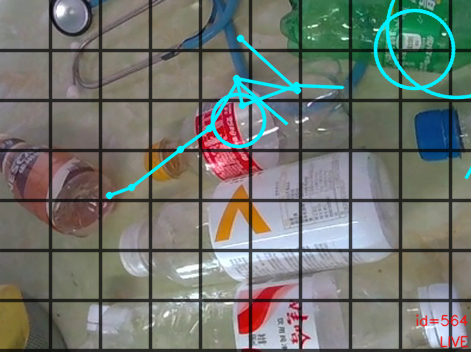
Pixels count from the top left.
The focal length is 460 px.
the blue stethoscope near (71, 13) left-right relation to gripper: Left
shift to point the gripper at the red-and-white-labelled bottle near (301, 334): Right by 2.9 cm / down by 13.5 cm
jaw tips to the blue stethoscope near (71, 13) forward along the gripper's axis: 39.5 cm
